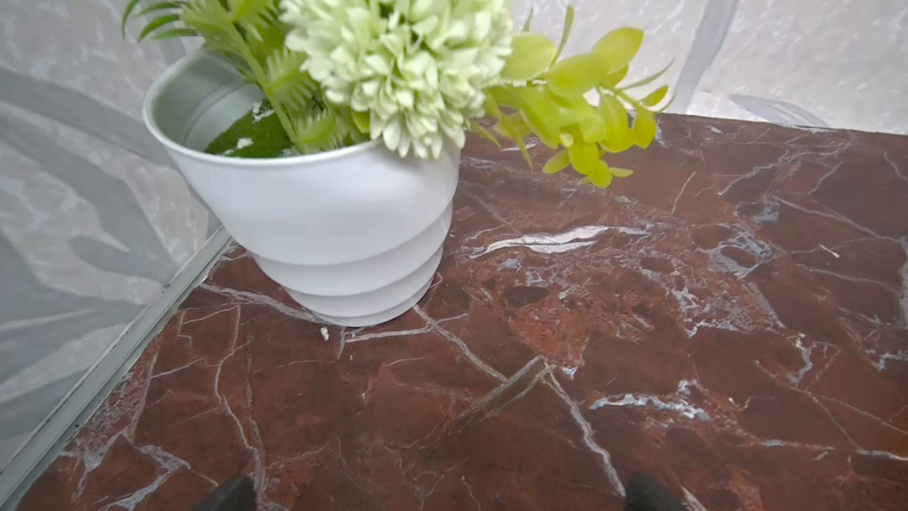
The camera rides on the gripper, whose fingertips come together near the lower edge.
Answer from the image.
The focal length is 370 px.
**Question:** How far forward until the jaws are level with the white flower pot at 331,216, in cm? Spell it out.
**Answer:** Seven centimetres

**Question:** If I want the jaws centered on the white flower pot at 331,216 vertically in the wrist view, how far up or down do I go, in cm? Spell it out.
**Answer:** Up by five centimetres

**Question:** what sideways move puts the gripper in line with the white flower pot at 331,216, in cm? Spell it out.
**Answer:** Left by four centimetres

